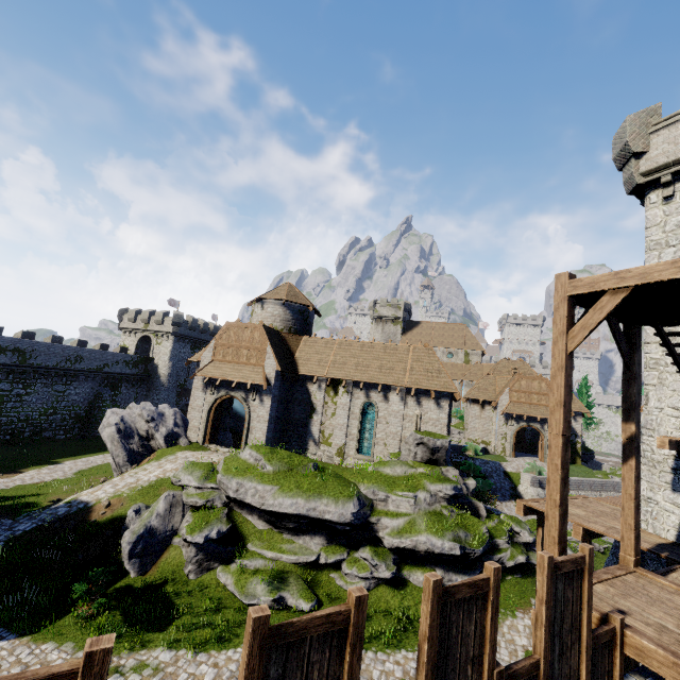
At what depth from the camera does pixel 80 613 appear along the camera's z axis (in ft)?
39.2

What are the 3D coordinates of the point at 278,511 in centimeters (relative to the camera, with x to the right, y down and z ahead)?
(-281, 791, 1566)

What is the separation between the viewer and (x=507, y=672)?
401cm

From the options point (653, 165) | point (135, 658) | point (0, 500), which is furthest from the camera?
point (0, 500)

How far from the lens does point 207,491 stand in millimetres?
17141

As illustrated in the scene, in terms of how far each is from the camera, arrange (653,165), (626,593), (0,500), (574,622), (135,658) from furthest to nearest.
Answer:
(0,500)
(653,165)
(135,658)
(626,593)
(574,622)

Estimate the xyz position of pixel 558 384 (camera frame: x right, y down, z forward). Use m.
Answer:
(4.30, 0.87, 6.70)

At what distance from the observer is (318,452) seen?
24969 mm

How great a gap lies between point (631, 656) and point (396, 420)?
61.6 feet

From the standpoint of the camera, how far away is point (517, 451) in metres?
42.7

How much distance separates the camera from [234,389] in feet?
80.8

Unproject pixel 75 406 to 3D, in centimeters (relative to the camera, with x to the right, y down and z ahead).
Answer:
(-3060, 770, 3941)

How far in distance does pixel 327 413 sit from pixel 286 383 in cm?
396

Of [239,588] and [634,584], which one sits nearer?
[634,584]

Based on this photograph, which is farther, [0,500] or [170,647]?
[0,500]

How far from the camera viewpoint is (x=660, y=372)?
13.2m

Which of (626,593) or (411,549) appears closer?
(626,593)

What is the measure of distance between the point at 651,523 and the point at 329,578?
13.0 metres

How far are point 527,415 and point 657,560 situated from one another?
2778 cm

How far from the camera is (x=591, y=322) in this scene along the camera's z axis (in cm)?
644

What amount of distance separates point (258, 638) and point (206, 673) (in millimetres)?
11966

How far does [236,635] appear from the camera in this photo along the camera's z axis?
12.3 meters

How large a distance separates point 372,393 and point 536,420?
2344 cm
